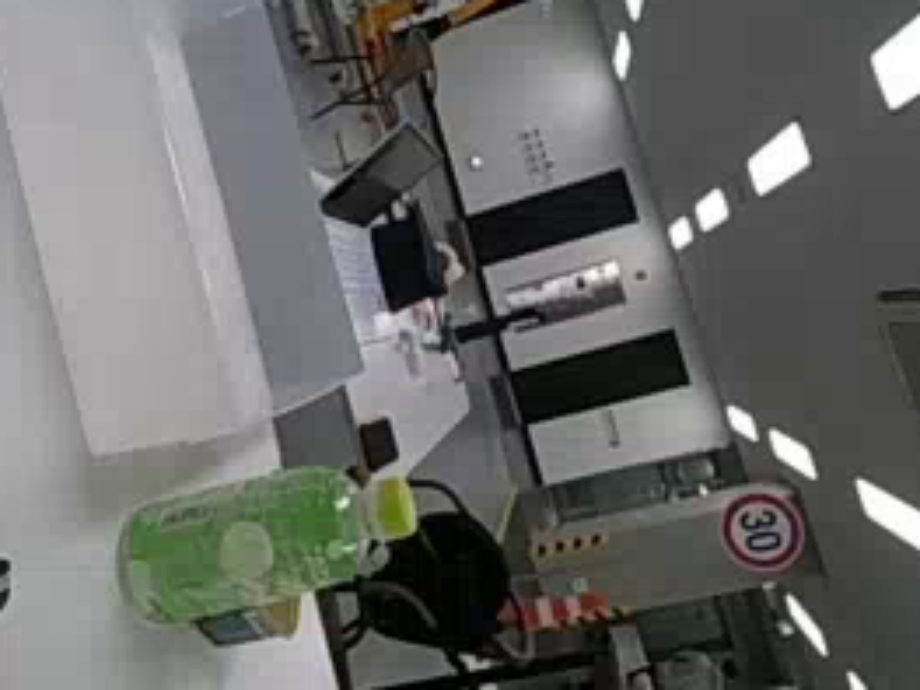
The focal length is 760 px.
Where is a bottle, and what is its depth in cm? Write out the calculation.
Pixel: (229, 548)
Edge pixels: (119, 576), (414, 503)
Size in pixels = √((414 - 119)² + (576 - 503)²) = 304 px
Real size ≈ 15.9 cm
Depth = focal length × real size / size in pixels = 760 × 15.9 / 304 = 39.8 cm
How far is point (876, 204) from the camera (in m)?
3.959
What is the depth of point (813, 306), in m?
5.229
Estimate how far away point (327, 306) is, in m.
0.643
